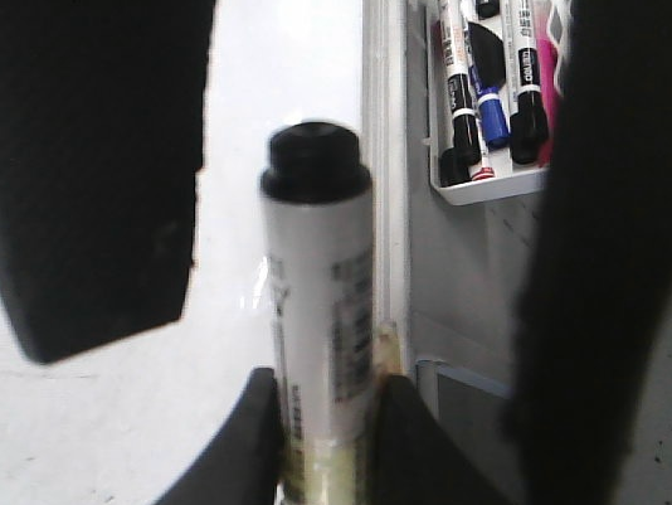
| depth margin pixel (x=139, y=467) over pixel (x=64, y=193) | 4.8 inches |
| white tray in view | Yes |
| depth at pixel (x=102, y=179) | 2.9 inches |
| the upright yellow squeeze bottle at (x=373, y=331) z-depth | Upright yellow squeeze bottle not visible |
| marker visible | Yes |
